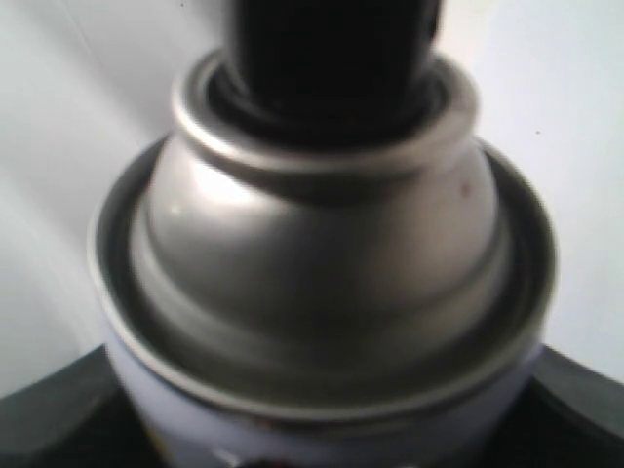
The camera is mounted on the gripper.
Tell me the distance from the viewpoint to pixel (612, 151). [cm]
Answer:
Roughly 17.6 cm.
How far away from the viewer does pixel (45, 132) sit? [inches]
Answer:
Looks like 26.5 in.
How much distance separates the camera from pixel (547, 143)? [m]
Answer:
0.201 m from the camera.
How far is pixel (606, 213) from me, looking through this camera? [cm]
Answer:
It's about 17.8 cm away.
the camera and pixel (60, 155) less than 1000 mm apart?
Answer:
Yes.
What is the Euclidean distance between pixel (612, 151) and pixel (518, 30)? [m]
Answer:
Somewhere around 0.073 m.
